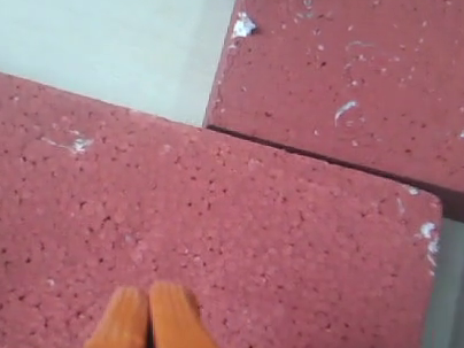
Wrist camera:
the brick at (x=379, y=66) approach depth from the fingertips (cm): 9.6
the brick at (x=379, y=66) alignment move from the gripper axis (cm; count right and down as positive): (8.0, -3.9)
